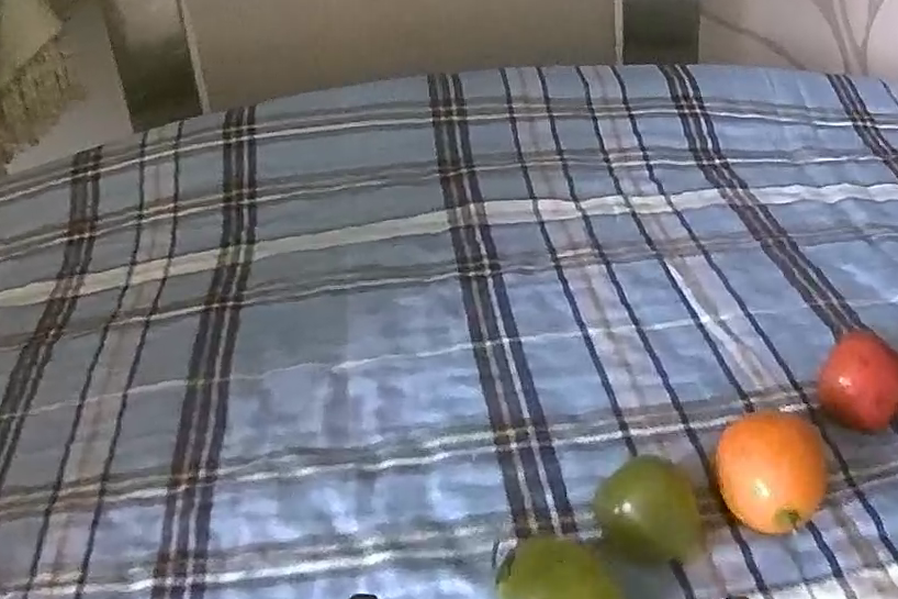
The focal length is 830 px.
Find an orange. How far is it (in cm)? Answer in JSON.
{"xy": [770, 468], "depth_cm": 21.1}
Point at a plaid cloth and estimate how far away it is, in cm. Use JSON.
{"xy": [197, 384], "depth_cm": 27.8}
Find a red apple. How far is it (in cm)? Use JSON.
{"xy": [867, 379], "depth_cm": 23.7}
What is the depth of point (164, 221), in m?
0.360
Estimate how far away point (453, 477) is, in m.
0.242
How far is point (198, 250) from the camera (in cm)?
35.0
